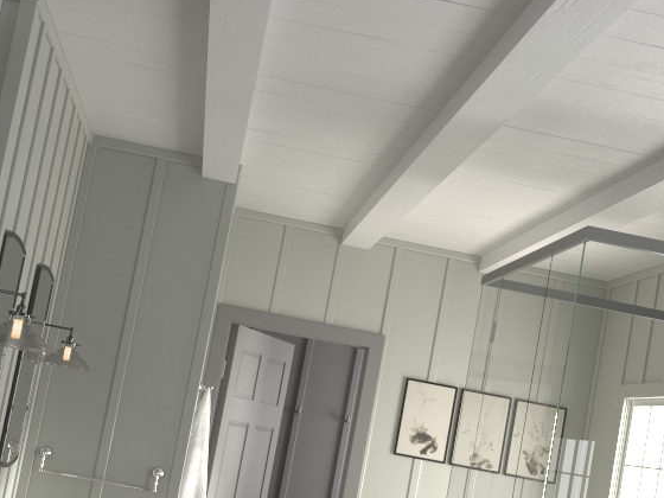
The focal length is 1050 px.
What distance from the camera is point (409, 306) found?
6293 mm

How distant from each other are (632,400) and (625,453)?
173 mm

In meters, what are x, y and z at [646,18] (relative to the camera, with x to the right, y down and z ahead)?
(0.83, -0.61, 2.90)

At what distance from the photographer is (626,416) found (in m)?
3.39

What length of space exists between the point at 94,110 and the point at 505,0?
2.35 metres

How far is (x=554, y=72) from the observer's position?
312 cm

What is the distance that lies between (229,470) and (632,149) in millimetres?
3299

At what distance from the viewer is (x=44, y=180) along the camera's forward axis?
415cm

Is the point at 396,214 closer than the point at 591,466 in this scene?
No

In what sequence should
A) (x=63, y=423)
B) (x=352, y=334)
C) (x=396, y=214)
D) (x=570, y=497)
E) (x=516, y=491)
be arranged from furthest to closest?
(x=352, y=334), (x=396, y=214), (x=63, y=423), (x=516, y=491), (x=570, y=497)

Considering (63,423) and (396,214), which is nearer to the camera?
(63,423)

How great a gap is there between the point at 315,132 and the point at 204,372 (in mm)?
2115

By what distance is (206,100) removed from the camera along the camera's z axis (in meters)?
3.95

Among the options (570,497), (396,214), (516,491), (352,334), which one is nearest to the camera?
(570,497)

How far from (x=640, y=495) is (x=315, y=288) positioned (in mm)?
3131

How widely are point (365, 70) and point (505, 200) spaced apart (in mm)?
1590

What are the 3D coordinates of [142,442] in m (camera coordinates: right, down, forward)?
(-0.91, 0.93, 4.97)

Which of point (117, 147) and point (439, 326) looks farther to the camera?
point (439, 326)

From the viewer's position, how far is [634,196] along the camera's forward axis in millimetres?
4215

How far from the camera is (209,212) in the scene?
5189 millimetres

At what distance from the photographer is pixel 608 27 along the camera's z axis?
2.99m

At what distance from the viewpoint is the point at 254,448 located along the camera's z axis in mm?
6503

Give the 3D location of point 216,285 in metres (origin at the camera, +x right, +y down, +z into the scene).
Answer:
(-0.57, 0.18, 5.13)
